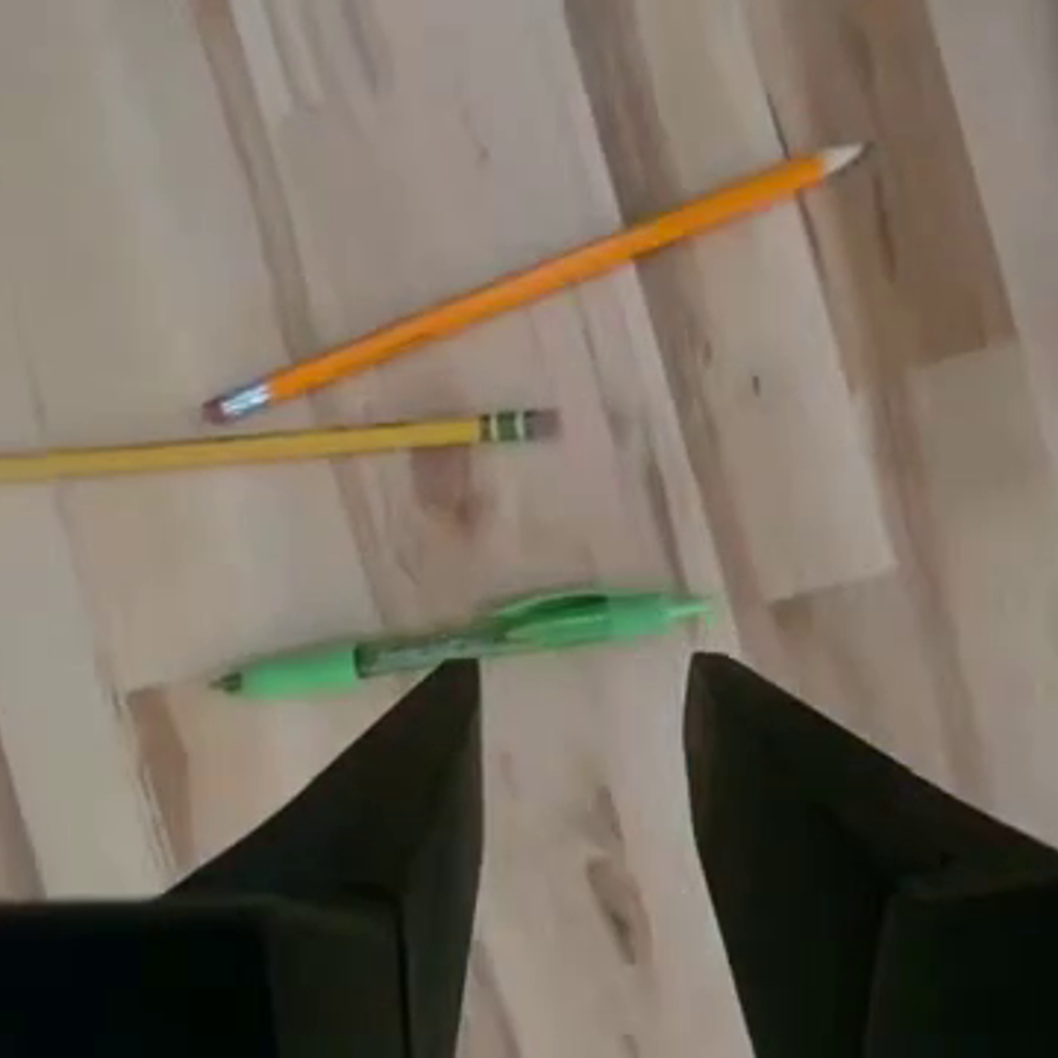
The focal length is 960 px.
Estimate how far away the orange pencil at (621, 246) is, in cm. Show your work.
Real span ~ 18.7 cm
Opposite edges: (209, 417), (861, 148)
Apparent span = sqrt((861 - 209)**2 + (417 - 148)**2) = 705 px
Depth = focal length * real span / apparent span = 960 * 18.7 / 705 = 25.5 cm
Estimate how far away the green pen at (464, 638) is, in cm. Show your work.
Real span ~ 13.6 cm
Opposite edges: (215, 682), (693, 598)
Apparent span = sqrt((693 - 215)**2 + (682 - 598)**2) = 485 px
Depth = focal length * real span / apparent span = 960 * 13.6 / 485 = 26.9 cm
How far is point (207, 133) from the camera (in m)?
0.269
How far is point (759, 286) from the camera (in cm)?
24.9
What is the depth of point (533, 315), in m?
0.258
